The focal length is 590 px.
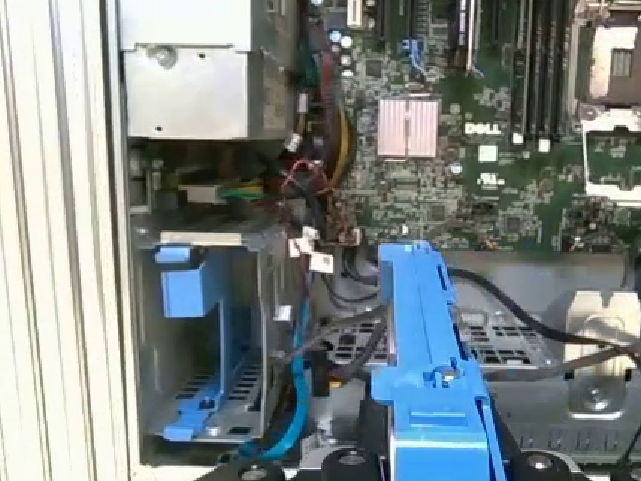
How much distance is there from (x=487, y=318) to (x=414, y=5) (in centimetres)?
25.2

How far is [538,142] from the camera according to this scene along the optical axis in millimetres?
426

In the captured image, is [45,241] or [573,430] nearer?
[573,430]

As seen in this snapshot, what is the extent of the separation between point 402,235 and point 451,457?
0.355 m

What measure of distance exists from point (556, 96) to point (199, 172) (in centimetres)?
26.4

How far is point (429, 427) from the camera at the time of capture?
0.397ft

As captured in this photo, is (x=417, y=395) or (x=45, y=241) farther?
(x=45, y=241)

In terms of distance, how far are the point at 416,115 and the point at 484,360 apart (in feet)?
0.609

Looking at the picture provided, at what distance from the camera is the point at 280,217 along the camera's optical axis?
0.414 metres

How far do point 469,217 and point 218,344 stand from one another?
0.212m

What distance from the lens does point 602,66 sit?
0.421 m

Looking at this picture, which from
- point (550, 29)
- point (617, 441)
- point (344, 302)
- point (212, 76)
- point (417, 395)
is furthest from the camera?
point (344, 302)

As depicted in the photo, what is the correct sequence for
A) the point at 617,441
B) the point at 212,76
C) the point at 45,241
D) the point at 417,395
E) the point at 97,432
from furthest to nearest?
the point at 45,241 > the point at 617,441 > the point at 97,432 > the point at 212,76 > the point at 417,395

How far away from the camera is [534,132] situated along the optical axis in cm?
43.1

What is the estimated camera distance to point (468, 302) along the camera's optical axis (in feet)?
1.584

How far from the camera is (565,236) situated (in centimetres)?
44.7

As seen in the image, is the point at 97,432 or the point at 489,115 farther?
the point at 489,115

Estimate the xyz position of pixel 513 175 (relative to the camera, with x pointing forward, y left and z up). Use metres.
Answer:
(0.445, -0.149, 0.050)

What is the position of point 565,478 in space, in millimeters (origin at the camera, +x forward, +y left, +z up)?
(104, -45, -44)

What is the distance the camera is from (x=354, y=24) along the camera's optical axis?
0.425m

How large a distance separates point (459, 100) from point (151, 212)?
0.239 metres

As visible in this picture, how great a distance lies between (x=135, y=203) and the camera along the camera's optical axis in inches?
13.41

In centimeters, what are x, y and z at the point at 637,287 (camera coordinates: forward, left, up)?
(46.8, -26.3, -3.9)
